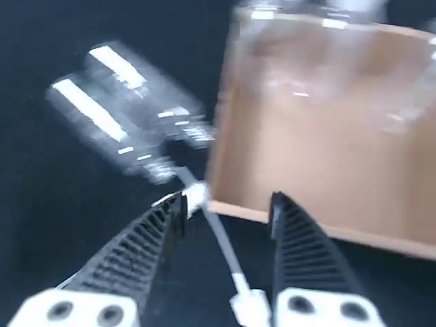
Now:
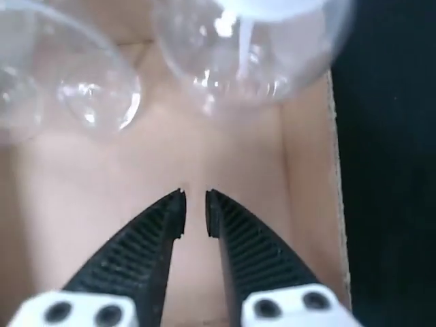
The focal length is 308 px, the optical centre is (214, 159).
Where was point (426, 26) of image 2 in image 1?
out of view
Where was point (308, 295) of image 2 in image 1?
on the gripper
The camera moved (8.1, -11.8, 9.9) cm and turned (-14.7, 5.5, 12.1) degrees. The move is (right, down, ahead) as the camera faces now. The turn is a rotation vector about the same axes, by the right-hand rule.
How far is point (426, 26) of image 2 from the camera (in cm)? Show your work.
In image 1: out of view, so can't triangulate
Depth ~ 15.9 cm
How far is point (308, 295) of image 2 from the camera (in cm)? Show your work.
In image 1: it moves with the camera, so can't triangulate
Depth ~ 8.1 cm
